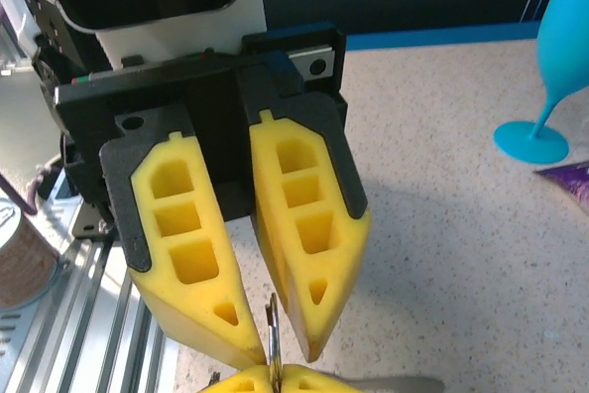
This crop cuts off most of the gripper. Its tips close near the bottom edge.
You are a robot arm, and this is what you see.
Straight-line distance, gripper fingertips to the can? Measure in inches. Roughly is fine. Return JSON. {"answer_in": 11}
